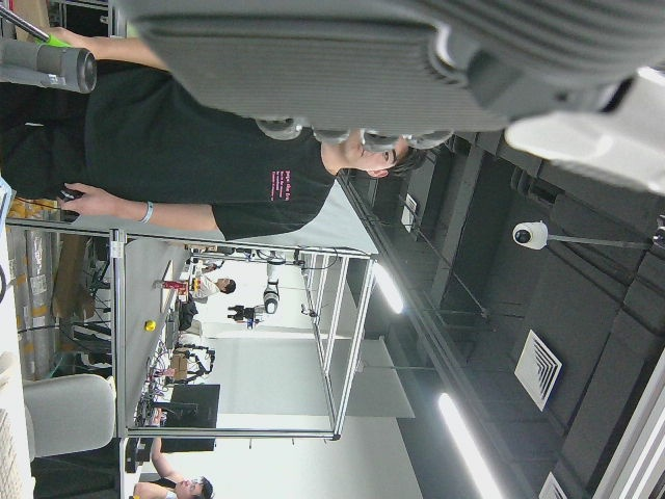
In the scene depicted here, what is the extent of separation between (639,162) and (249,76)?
85mm

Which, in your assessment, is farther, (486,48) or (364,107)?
(364,107)

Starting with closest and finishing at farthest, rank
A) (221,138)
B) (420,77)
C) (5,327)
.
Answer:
(420,77) < (5,327) < (221,138)

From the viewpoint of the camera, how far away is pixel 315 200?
1.370 meters

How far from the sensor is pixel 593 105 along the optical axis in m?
0.089

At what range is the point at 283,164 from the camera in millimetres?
1282

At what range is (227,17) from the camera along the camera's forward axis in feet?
0.280

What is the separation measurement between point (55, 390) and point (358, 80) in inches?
64.76

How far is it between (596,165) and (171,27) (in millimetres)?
94

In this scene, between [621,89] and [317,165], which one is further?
[317,165]

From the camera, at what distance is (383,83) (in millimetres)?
98

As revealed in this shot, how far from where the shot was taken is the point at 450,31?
0.263 ft

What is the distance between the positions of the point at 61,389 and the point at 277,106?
1616 millimetres

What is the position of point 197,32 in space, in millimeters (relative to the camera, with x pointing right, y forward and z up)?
(-25, 87, 39)

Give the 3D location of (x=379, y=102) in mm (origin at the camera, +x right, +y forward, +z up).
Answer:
(10, 106, 32)

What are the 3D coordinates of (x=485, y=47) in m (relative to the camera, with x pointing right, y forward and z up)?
(0.024, 0.077, 0.032)

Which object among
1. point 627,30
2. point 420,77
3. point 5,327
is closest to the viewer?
point 627,30

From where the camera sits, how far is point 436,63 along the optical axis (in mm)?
90

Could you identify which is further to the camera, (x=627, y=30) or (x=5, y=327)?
(x=5, y=327)

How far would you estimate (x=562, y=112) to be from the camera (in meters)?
0.095

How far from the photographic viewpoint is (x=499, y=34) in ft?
0.239

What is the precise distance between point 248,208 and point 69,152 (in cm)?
46.2
